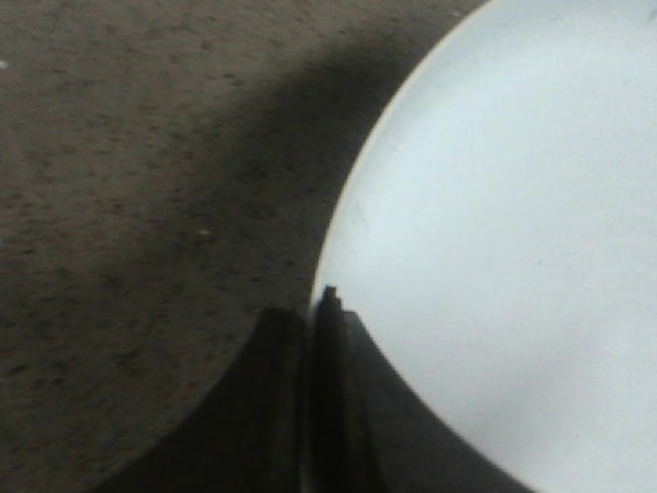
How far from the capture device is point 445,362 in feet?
0.538

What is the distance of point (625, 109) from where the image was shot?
0.174 meters

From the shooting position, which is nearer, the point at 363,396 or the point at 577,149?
the point at 363,396

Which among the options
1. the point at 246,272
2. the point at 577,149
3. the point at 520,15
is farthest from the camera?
the point at 246,272

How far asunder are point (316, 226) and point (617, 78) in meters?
0.109

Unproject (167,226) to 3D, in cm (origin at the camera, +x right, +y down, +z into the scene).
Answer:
(-5.4, -0.7, 22.0)

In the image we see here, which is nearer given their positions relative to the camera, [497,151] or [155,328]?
[497,151]

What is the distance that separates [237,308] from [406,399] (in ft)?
0.470

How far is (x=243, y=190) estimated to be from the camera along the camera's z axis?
23.1 centimetres

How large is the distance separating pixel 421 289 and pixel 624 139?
0.232 feet

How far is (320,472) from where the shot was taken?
93 mm

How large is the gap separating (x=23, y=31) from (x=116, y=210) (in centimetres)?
6.8

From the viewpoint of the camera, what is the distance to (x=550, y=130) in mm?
166

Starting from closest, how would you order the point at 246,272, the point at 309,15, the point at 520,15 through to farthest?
the point at 520,15
the point at 246,272
the point at 309,15

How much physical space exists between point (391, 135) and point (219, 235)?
0.098 metres

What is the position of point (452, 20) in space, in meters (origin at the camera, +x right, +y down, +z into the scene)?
(0.052, -0.095, 0.274)

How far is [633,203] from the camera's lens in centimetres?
17.9

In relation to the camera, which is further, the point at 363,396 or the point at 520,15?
the point at 520,15

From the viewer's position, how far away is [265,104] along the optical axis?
23.9 centimetres

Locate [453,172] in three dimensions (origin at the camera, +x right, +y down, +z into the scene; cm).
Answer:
(3.0, -1.8, 15.6)

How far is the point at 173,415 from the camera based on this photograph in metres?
0.212

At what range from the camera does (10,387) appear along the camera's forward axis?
19.8cm
